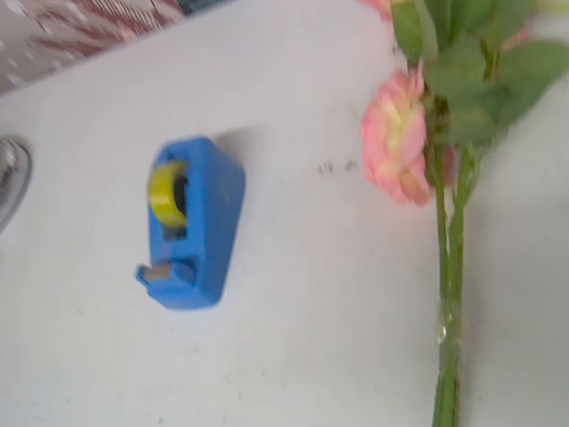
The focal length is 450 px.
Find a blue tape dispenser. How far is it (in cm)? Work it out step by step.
Location: (197, 178)
Edges: (149, 215), (236, 232)
Apparent span = sqrt((236 - 149)**2 + (232 - 215)**2) = 89 px
True span ~ 6.4 cm
Depth = focal length * true span / apparent span = 450 * 6.4 / 89 = 32.4 cm
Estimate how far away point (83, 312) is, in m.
0.38
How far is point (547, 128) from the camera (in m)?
0.30
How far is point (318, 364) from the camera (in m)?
0.29
